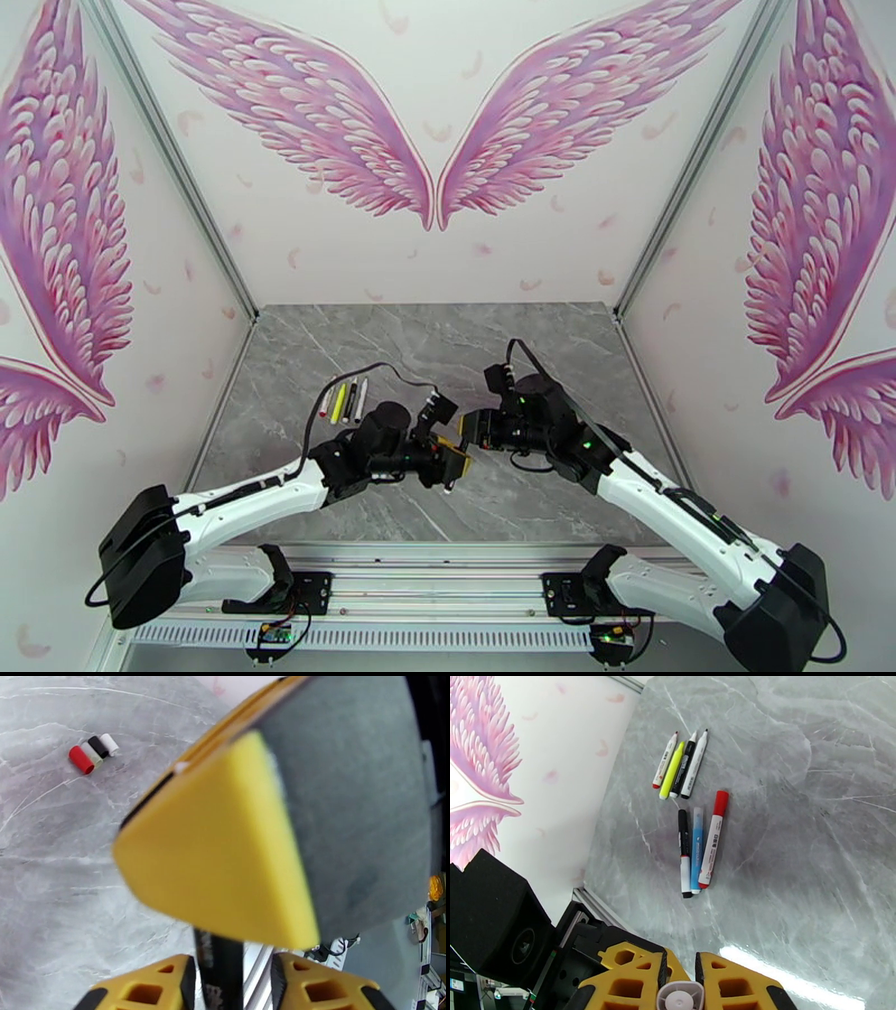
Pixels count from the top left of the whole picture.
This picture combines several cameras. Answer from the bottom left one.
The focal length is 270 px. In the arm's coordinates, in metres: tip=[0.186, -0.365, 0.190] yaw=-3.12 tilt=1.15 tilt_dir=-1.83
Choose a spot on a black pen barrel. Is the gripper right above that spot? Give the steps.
Black pen barrel: at (219, 980)
Spot straight below the gripper: (243, 963)
Error right in the image ≈ -0.014 m
Error up in the image ≈ -0.008 m
Image right, in the arm's axes = (cos(yaw), sin(yaw)) = (cos(-3.12), sin(-3.12)) = (-1.000, -0.022)
Image up, in the arm's axes = (-sin(yaw), cos(yaw)) = (0.022, -1.000)
Move = error right × image right + error up × image up = -0.014 × (-1.000, -0.022) + (-0.008) × (0.022, -1.000) = (0.014, 0.008) m
New position = tip + move = (0.186, -0.365) + (0.014, 0.008) = (0.200, -0.357) m
Length of the move = √(0.014² + 0.008²) = 0.016 m
Lined up (within 0.02 m)? 0.016 < 0.02, so yes
